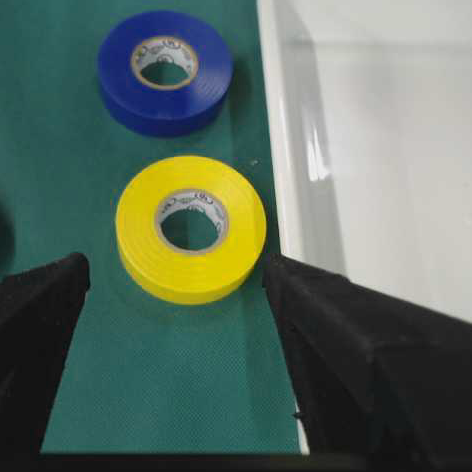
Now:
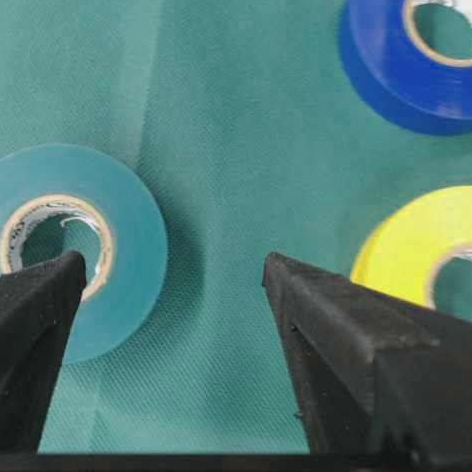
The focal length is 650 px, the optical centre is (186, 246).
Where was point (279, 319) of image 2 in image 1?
on the gripper
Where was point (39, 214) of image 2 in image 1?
out of view
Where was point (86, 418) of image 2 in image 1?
out of view
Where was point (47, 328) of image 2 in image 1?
on the gripper
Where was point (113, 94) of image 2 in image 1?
out of view
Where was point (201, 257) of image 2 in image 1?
[12, 227]
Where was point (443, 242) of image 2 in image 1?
[165, 190]
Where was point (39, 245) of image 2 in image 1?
out of view
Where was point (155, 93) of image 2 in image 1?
out of view
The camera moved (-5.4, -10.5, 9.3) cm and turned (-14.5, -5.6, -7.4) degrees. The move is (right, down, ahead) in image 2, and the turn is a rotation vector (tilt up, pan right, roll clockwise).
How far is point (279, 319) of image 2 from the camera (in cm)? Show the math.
Same point in image 1: it moves with the camera, so can't triangulate
Depth ≈ 14.3 cm
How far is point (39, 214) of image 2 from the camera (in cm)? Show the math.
Same point in image 1: out of view, so can't triangulate
Depth ≈ 22.2 cm
